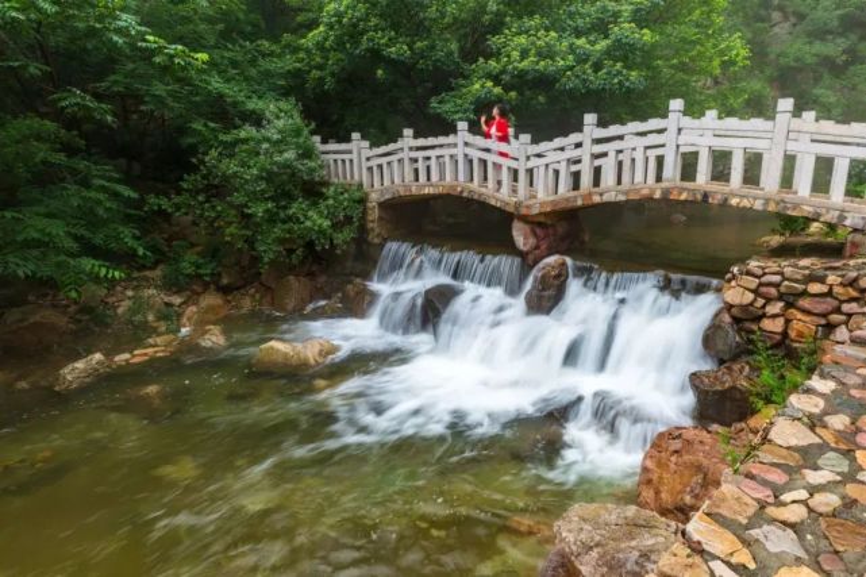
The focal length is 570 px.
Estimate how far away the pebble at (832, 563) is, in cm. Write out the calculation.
Opposite edges: (818, 564), (844, 564)
True size ~ 12.7 cm
Apparent size = 844 - 818 = 26 px
Depth = focal length * true size / apparent size = 570 * 12.7 / 26 = 278.4 cm
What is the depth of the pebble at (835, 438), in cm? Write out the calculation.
Opposite edges: (814, 428), (854, 449)
True size ~ 29.6 cm
Apparent size = sqrt((854 - 814)**2 + (449 - 428)**2) = 45 px
Depth = focal length * true size / apparent size = 570 * 29.6 / 45 = 374.9 cm
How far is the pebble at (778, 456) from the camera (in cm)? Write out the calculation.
Opposite edges: (754, 454), (802, 459)
True size ~ 30.8 cm
Apparent size = sqrt((802 - 754)**2 + (459 - 454)**2) = 48 px
Depth = focal length * true size / apparent size = 570 * 30.8 / 48 = 365.8 cm
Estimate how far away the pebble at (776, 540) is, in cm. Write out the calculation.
Opposite edges: (745, 532), (807, 558)
True size ~ 34.1 cm
Apparent size = sqrt((807 - 745)**2 + (558 - 532)**2) = 67 px
Depth = focal length * true size / apparent size = 570 * 34.1 / 67 = 290.1 cm
